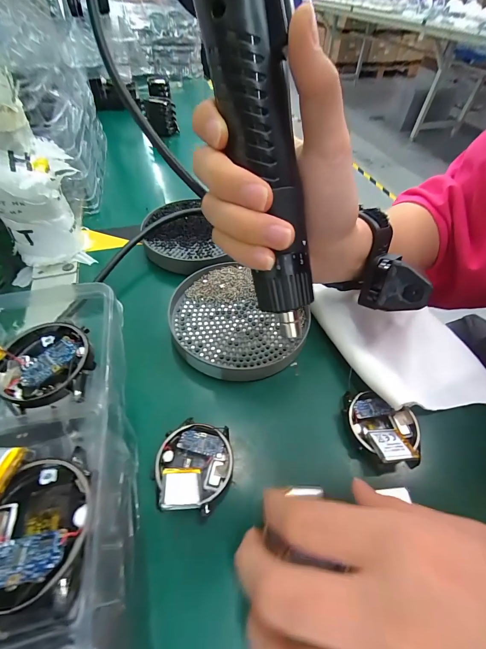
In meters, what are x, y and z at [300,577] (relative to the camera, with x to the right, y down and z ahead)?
(0.021, 0.093, 0.107)

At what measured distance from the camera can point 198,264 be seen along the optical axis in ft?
0.912

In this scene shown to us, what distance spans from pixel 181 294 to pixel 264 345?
0.089m

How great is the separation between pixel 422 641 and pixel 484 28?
2.556 meters

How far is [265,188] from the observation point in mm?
135

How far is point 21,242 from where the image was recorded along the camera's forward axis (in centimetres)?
27.7

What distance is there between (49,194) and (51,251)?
0.063 metres

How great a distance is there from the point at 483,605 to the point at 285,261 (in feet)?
0.463

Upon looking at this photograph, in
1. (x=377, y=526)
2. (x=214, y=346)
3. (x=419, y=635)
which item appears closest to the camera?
(x=419, y=635)

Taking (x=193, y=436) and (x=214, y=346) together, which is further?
(x=214, y=346)

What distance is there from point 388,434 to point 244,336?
0.394 ft

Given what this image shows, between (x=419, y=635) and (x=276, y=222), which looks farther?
(x=276, y=222)

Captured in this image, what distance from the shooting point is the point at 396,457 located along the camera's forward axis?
170 mm

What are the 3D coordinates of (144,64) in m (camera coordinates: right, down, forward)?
(-0.260, -0.684, 0.768)

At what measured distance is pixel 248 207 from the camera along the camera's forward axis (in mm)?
142

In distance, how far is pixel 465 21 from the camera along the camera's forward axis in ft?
5.241

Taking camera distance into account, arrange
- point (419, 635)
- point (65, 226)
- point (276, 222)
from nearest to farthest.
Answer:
point (419, 635) < point (276, 222) < point (65, 226)

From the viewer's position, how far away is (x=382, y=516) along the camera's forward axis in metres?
0.109

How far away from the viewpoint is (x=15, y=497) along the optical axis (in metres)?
0.115

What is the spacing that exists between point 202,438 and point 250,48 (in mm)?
202

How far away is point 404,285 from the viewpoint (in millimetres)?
186

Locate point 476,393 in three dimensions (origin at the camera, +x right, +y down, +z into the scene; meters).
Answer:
(0.171, 0.050, 0.213)
